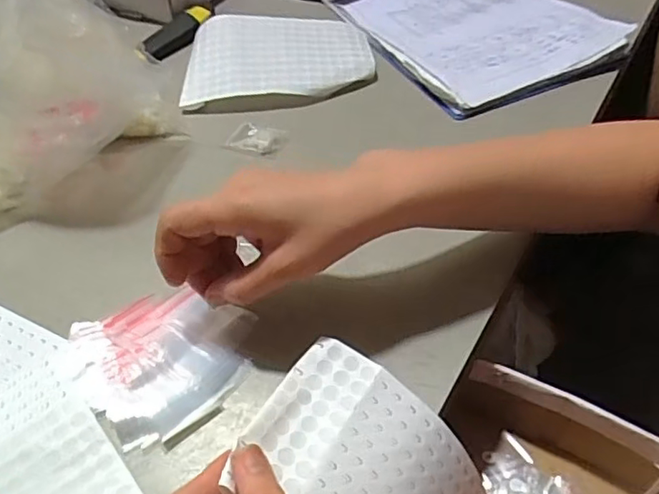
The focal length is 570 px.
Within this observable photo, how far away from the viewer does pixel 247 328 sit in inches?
15.66

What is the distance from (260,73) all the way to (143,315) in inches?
12.00

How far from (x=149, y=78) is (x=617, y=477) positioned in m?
0.527

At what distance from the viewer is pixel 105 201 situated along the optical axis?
1.637 ft

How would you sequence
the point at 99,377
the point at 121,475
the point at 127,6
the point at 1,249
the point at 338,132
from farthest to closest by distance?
the point at 127,6 → the point at 338,132 → the point at 1,249 → the point at 99,377 → the point at 121,475

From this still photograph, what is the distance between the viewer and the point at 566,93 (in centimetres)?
59.1

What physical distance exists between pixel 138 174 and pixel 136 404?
0.798 ft

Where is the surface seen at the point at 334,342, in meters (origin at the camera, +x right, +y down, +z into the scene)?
(0.003, 0.061, 0.357)

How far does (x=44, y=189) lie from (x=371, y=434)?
36.3cm

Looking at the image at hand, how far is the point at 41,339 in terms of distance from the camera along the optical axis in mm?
390

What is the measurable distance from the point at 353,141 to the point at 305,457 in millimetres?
333

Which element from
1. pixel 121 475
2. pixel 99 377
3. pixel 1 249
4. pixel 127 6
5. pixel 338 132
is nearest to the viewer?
pixel 121 475

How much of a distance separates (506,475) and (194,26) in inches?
22.56

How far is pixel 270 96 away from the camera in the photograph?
568 millimetres

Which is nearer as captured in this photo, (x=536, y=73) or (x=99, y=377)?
(x=99, y=377)

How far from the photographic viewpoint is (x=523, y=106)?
0.579 metres

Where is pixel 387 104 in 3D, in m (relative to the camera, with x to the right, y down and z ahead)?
(0.057, -0.143, 0.581)

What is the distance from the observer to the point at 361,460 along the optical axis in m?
0.317

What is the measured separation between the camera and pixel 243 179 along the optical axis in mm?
338

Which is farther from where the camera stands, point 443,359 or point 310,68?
point 310,68

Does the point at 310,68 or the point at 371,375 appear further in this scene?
the point at 310,68

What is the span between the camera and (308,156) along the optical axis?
53.9 centimetres

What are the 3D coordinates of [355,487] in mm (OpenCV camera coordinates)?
(14, 133, 309)
